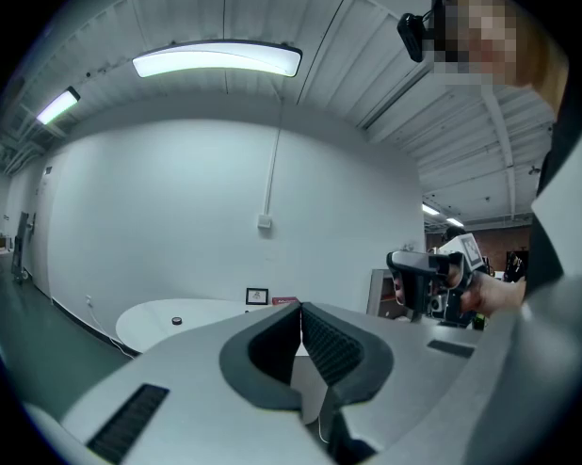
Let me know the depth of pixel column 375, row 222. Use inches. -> 49.0 in
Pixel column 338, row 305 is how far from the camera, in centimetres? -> 108.5 cm
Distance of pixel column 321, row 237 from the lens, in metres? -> 1.101 m
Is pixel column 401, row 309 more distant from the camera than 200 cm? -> No
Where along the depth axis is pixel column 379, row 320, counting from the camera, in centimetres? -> 6.8 cm
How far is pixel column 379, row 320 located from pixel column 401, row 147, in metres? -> 2.297 m
